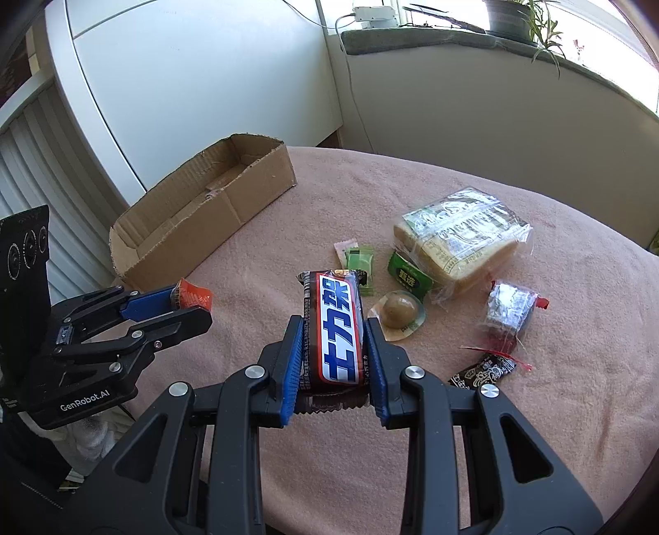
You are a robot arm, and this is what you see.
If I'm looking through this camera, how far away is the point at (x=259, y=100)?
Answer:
46.3 cm
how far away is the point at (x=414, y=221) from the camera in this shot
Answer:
20.4 cm
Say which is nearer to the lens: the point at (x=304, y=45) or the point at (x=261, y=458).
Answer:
the point at (x=261, y=458)
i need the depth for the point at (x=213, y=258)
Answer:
27.3 cm
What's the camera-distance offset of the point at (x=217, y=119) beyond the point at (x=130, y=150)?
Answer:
12.1 cm
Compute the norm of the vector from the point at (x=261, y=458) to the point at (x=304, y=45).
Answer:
78.4 cm
